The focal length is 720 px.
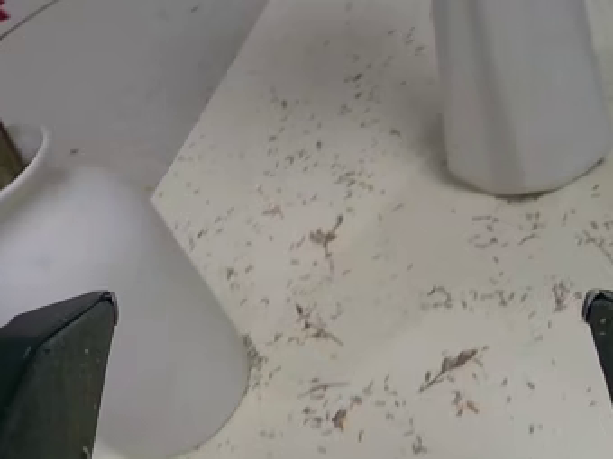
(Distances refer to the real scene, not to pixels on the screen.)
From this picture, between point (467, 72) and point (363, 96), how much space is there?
0.449ft

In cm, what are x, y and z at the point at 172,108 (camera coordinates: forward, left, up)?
(48.6, 9.2, 8.2)

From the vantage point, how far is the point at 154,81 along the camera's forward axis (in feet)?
1.716

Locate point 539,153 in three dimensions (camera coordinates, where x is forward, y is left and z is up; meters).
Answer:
(0.301, -0.098, 0.031)

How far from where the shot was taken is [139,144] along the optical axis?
0.470 metres

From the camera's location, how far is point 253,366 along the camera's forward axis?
0.307 m

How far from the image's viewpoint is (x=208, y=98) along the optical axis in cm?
47.9

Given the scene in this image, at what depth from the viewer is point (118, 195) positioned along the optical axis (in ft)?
0.798

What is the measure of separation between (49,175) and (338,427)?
14.1cm

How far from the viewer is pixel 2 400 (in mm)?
69

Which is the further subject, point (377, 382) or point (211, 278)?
point (211, 278)

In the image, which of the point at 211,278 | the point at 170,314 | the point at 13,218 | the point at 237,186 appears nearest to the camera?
the point at 13,218

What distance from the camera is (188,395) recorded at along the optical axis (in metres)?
0.269

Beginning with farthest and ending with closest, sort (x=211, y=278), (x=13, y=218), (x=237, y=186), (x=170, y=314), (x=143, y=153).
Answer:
1. (x=143, y=153)
2. (x=237, y=186)
3. (x=211, y=278)
4. (x=170, y=314)
5. (x=13, y=218)

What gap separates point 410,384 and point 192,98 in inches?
11.29

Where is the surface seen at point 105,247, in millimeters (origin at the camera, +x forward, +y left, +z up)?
(231, 66, -6)

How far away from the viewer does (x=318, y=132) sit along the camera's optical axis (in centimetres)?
41.0

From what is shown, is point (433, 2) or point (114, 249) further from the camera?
point (433, 2)

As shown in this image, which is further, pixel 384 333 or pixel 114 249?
pixel 384 333

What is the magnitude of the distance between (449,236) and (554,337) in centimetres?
7.1

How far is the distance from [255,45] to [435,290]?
0.275 metres

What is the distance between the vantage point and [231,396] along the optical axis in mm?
288

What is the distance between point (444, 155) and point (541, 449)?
16.4 cm
